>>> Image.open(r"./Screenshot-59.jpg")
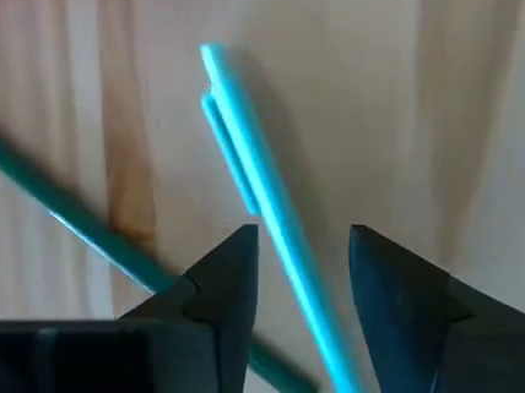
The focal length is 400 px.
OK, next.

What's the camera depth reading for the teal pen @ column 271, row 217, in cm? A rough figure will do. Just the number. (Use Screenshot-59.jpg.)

12

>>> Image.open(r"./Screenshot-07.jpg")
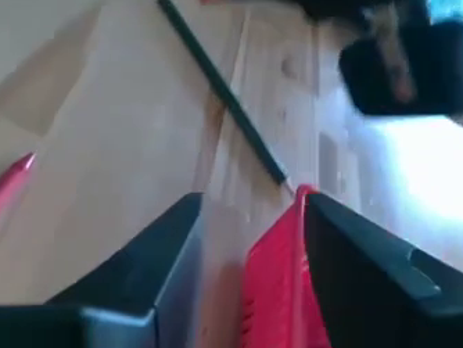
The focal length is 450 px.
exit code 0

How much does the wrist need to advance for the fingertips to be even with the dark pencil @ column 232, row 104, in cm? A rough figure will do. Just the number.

20

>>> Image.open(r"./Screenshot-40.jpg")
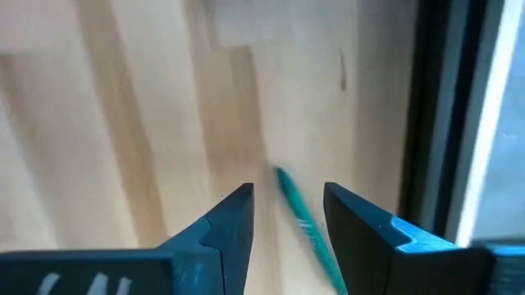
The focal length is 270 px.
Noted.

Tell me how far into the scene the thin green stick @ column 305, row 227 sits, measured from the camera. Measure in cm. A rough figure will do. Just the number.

15

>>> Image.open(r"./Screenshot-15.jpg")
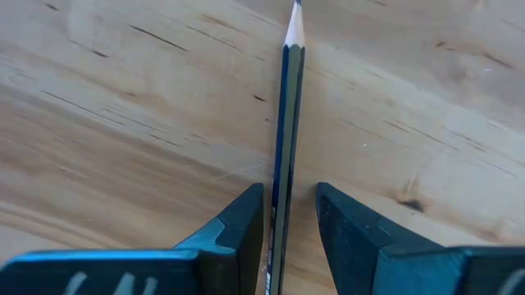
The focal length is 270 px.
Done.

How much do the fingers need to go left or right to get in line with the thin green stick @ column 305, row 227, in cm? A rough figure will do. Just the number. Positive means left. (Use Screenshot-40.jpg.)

-1

